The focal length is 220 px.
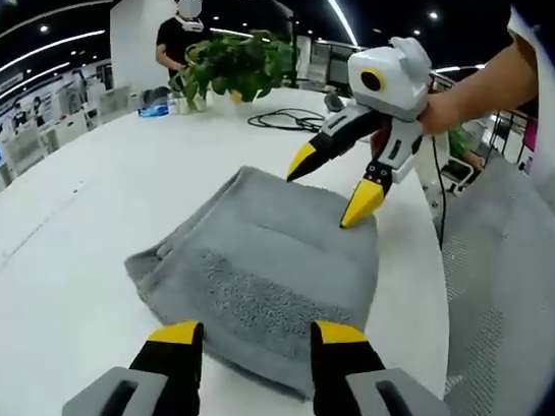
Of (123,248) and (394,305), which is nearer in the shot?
(394,305)

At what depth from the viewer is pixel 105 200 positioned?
25.7 centimetres

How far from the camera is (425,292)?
0.589 ft

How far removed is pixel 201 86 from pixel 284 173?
1.439 ft

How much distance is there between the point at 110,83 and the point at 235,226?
422.4 cm

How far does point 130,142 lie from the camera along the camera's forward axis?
46.2 cm

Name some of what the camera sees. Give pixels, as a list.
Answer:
- standing person (183, 40)

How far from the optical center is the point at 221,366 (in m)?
0.118

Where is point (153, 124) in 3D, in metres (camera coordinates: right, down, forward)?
(-0.408, -0.290, 0.598)

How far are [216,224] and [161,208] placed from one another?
0.404ft

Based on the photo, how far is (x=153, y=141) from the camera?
0.454 meters

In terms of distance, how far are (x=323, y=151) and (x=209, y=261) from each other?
0.546 ft

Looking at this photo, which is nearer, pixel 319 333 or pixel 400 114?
pixel 319 333

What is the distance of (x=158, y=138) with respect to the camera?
1.541ft

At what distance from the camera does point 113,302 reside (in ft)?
0.458

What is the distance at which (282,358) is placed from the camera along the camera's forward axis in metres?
0.104

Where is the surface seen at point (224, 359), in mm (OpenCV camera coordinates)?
(-37, 108, 123)

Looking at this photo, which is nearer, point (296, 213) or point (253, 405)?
point (253, 405)
